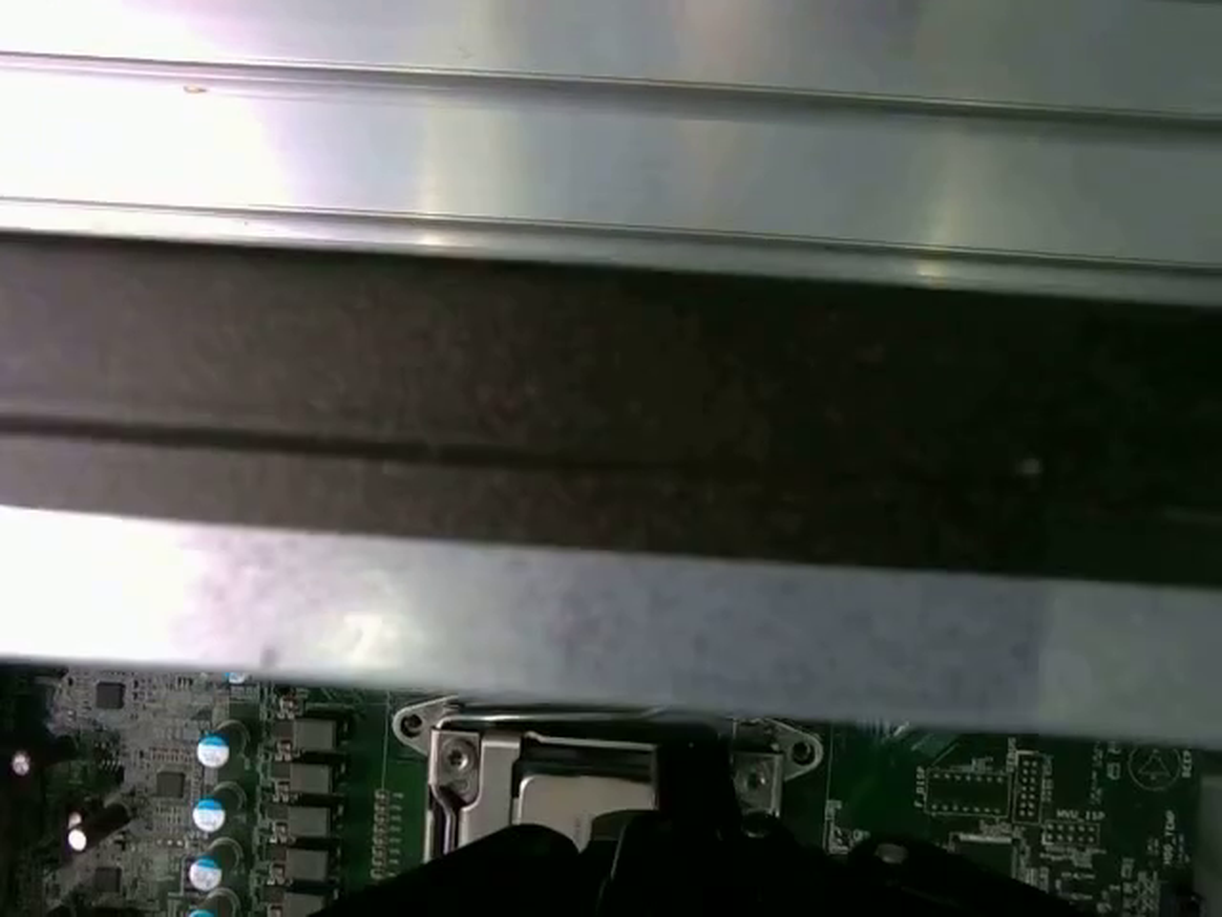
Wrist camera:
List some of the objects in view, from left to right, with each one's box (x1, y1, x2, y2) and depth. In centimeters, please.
1. green motherboard: [0, 669, 1205, 917]; 17.9 cm
2. silver metal rail: [0, 0, 1222, 302]; 19.7 cm

